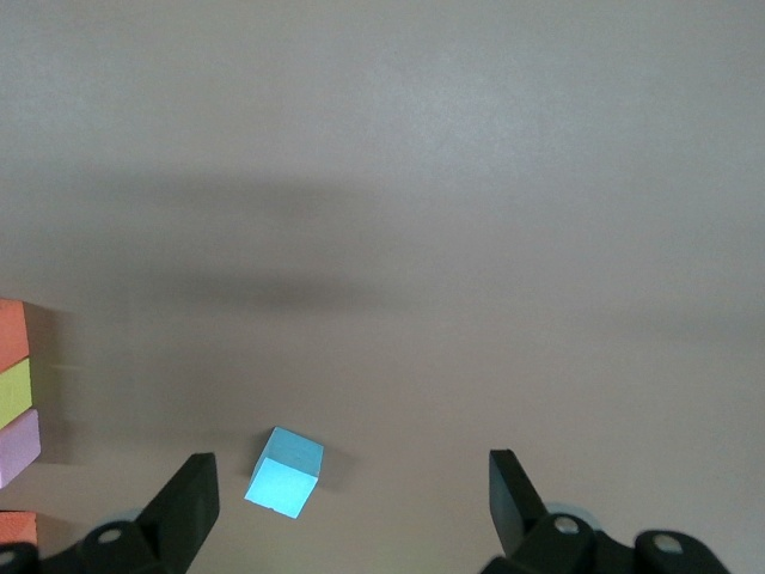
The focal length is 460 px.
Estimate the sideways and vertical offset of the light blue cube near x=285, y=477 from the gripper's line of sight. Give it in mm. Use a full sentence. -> The horizontal and vertical correction to target the light blue cube near x=285, y=477 is 92 millimetres to the left and 175 millimetres down.
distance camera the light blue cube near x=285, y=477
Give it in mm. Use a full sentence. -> From where the picture was taken, the light blue cube near x=285, y=477 is about 485 millimetres away.
